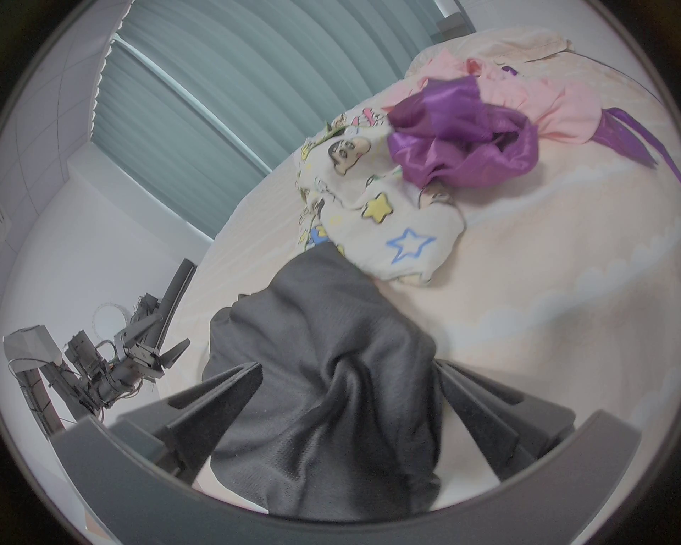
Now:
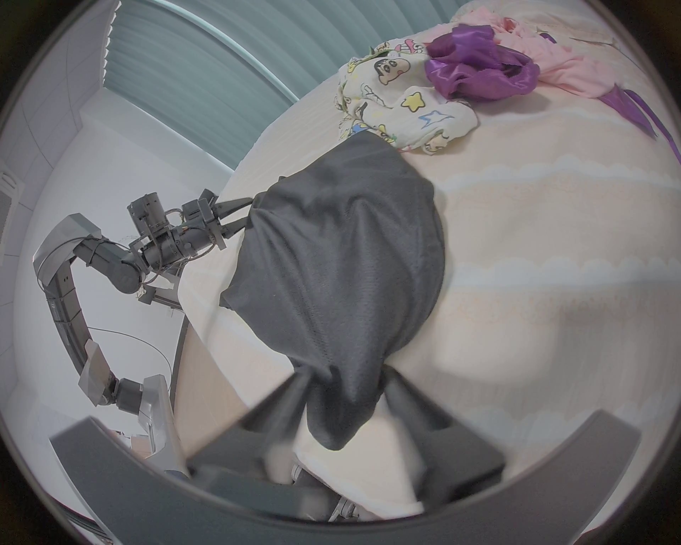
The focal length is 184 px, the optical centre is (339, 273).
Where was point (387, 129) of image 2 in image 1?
[348, 255]
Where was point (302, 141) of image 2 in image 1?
[267, 229]
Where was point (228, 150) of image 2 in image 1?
[207, 220]
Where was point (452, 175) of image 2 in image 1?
[437, 326]
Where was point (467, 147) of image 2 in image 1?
[453, 274]
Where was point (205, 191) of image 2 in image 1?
[185, 260]
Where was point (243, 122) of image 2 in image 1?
[220, 192]
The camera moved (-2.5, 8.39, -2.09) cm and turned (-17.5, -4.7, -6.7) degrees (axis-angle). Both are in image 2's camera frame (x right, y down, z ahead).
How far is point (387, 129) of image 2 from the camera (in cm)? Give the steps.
Same point in image 1: (348, 255)
Lens distortion: too large to triangulate
Estimated depth ≈ 14.2 cm
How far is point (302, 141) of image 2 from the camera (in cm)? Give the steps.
Same point in image 1: (267, 229)
Lens distortion: too large to triangulate
Estimated depth ≈ 38.3 cm
